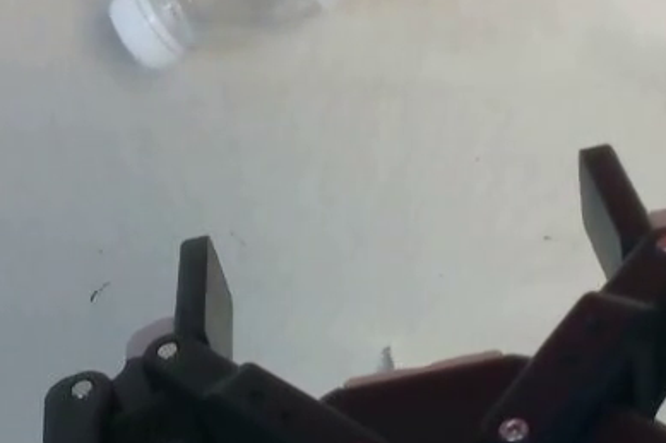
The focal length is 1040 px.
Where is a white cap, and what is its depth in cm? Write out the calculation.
Location: (151, 41)
Edge pixels: (122, 42), (160, 18)
Size in pixels = √((160 - 122)² + (42 - 18)²) = 45 px
True size ≈ 1.7 cm
Distance from the camera = focal length · true size / size in pixels = 1040 · 1.7 / 45 = 39.3 cm
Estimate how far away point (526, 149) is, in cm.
48.0
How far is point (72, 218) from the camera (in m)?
0.50
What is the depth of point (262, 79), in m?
0.46
